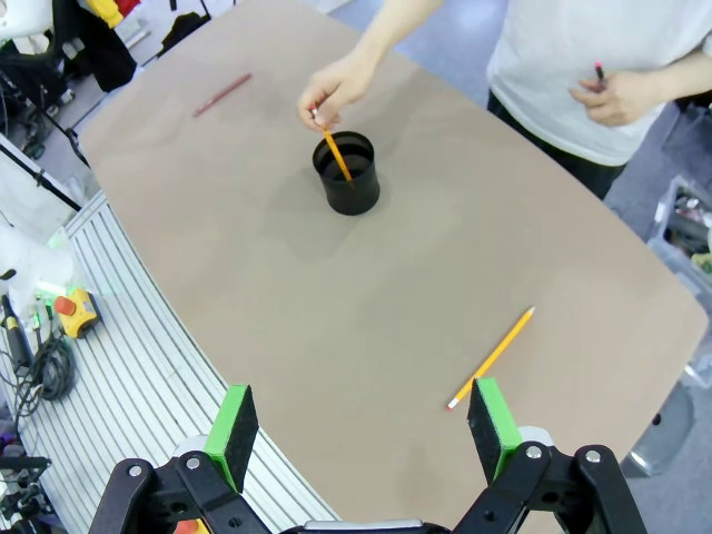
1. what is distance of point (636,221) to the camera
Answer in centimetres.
148.2
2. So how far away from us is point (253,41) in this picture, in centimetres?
76.0
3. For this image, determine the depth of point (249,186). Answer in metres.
0.637
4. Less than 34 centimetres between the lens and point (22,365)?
nope
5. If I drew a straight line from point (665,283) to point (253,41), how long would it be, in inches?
36.2
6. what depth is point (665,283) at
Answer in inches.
19.7
